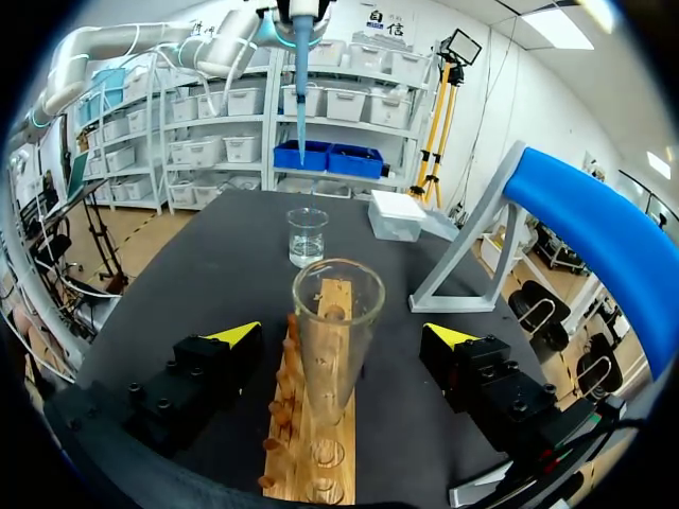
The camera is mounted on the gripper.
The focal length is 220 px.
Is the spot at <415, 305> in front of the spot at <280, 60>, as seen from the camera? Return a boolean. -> True
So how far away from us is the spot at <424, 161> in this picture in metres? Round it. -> Approximately 1.48 m.
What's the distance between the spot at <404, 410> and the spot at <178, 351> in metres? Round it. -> Approximately 0.22 m.
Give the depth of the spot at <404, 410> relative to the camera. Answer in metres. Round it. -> Approximately 0.19 m.
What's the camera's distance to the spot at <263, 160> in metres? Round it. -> Approximately 1.64 m.
